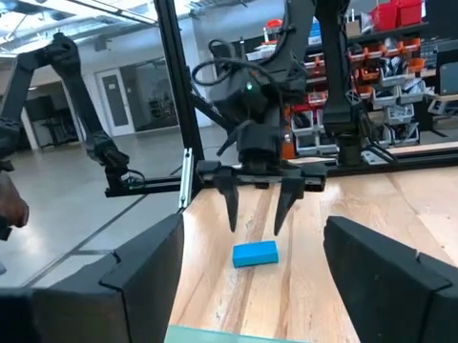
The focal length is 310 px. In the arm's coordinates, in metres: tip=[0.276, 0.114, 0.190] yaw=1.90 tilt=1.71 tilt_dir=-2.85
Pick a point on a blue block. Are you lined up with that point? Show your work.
Blue block: at (252, 253)
Spot straight below the gripper: below the picture
Offset right in the picture ≈ -0.002 m
Offset up in the picture ≈ 0.282 m
Picture right, in the arm's axes = (cos(yaw), sin(yaw)) = (cos(1.90), sin(1.90)) = (-0.323, 0.946)
Picture up, in the arm's axes = (-sin(yaw), cos(yaw)) = (-0.946, -0.323)
Move = offset right × picture right + offset up × picture up = -0.002 × (-0.323, 0.946) + 0.282 × (-0.946, -0.323) = (-0.266, -0.093) m
New position = tip + move = (0.276, 0.114) + (-0.266, -0.093) = (0.010, 0.021) m
Length of the move = √((-0.266)² + (-0.093)²) = 0.282 m
Lined up (within 0.02 m)? 0.282 ≥ 0.02, so no
